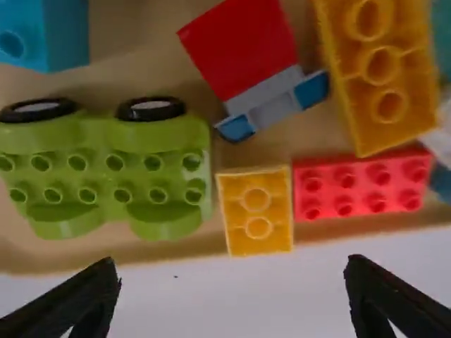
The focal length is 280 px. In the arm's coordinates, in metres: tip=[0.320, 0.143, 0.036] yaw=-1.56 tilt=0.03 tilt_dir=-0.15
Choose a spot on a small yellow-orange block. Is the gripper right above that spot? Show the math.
Small yellow-orange block: pixel (255, 212)
Where the gripper would land: (232, 213)
Error right in the image ≈ 0.010 m
Error up in the image ≈ 0.001 m
Image right, in the arm's axes = (cos(yaw), sin(yaw)) = (cos(-1.56), sin(-1.56)) = (0.011, -1.000)
Image up, in the arm's axes = (-sin(yaw), cos(yaw)) = (1.000, 0.011)
Move = error right · image right + error up · image up = 0.010 · (0.011, -1.000) + 0.001 · (1.000, 0.011) = (0.001, -0.010) m
Goal = tip + move = (0.320, 0.143) + (0.001, -0.010) = (0.321, 0.133) m
Distance to move = √(0.001² + (-0.010)²) = 0.010 m
Lined up (within 0.02 m)? 0.010 < 0.02, so yes
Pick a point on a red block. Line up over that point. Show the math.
Red block: pixel (361, 184)
Where the gripper would land: (232, 213)
Error right in the image ≈ 0.062 m
Error up in the image ≈ 0.009 m
Image right, in the arm's axes = (cos(yaw), sin(yaw)) = (cos(-1.56), sin(-1.56)) = (0.011, -1.000)
Image up, in the arm's axes = (-sin(yaw), cos(yaw)) = (1.000, 0.011)
Move = error right · image right + error up · image up = 0.062 · (0.011, -1.000) + 0.009 · (1.000, 0.011) = (0.010, -0.062) m
Goal = tip + move = (0.320, 0.143) + (0.010, -0.062) = (0.330, 0.081) m
Distance to move = √(0.010² + (-0.062)²) = 0.063 m
Lined up to begin with (within 0.02 m)? 0.063 ≥ 0.02, so no
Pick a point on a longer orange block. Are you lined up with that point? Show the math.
Longer orange block: pixel (380, 67)
Where the gripper would land: (232, 213)
Error right in the image ≈ 0.055 m
Error up in the image ≈ 0.063 m
Image right, in the arm's axes = (cos(yaw), sin(yaw)) = (cos(-1.56), sin(-1.56)) = (0.011, -1.000)
Image up, in the arm's axes = (-sin(yaw), cos(yaw)) = (1.000, 0.011)
Move = error right · image right + error up · image up = 0.055 · (0.011, -1.000) + 0.063 · (1.000, 0.011) = (0.064, -0.054) m
Goal = tip + move = (0.320, 0.143) + (0.064, -0.054) = (0.384, 0.089) m
Distance to move = √(0.064² + (-0.054)²) = 0.084 m
Lined up (within 0.02 m)? 0.084 ≥ 0.02, so no
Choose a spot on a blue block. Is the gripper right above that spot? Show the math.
Blue block: pixel (49, 36)
Where the gripper would land: (232, 213)
Error right in the image ≈ -0.060 m
Error up in the image ≈ 0.075 m
Image right, in the arm's axes = (cos(yaw), sin(yaw)) = (cos(-1.56), sin(-1.56)) = (0.011, -1.000)
Image up, in the arm's axes = (-sin(yaw), cos(yaw)) = (1.000, 0.011)
Move = error right · image right + error up · image up = -0.060 · (0.011, -1.000) + 0.075 · (1.000, 0.011) = (0.074, 0.061) m
Goal = tip + move = (0.320, 0.143) + (0.074, 0.061) = (0.394, 0.204) m
Distance to move = √(0.074² + 0.061²) = 0.096 m
Lined up (within 0.02 m)? 0.096 ≥ 0.02, so no
